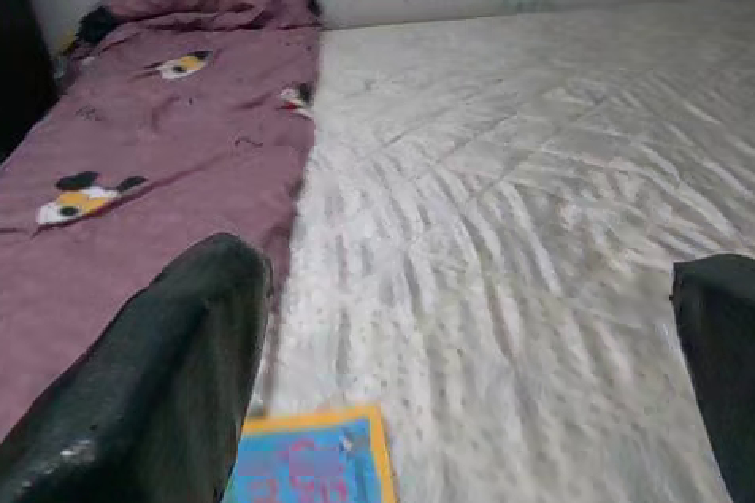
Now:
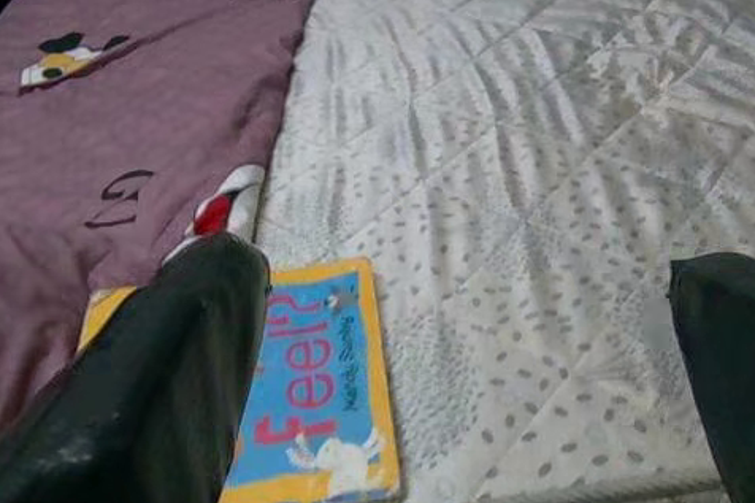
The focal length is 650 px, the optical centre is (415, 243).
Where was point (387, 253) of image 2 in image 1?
[392, 396]
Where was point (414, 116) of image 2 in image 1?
[409, 264]
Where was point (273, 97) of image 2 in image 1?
[280, 242]
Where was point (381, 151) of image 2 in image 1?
[381, 297]
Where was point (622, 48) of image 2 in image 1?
[589, 203]
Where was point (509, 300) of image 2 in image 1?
[504, 444]
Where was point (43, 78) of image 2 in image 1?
[60, 216]
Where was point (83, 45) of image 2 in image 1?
[97, 184]
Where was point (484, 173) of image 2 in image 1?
[475, 321]
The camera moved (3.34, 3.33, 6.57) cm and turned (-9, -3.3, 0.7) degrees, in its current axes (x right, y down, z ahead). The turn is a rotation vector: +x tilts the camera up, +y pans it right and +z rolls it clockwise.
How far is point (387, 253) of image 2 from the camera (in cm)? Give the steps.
In image 1: (392, 396)
Lens distortion: small
Corrected for the turn = (392, 396) rotated by (9, 3.3, -0.7) degrees = (431, 291)
Parallax in x = 431 - 387 = 44 px
Pixels from centre = 431 - 415 = 16 px
Depth = (focal length * move right - pixels from centre * move ahead) / parallax = (650 * 3.34 - 16 * 6.57) / 44 = (2171 - 105.12) / 44 = 2065.88 / 44 = 47.0 cm
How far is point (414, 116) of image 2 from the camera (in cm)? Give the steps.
In image 1: (409, 264)
Lens distortion: small
Corrected for the turn = (409, 264) rotated by (9, 3.3, -0.7) degrees = (446, 161)
Parallax in y = 161 - 116 = 45 px
Pixels from centre = 161 - 243 = -82 px
Depth = (focal length * move down - pixels from centre * move ahead) / parallax = (650 * 3.33 - (-82) * 6.57) / 45 = (2164.5 - (-538.74)) / 45 = 2703.24 / 45 = 60.1 cm
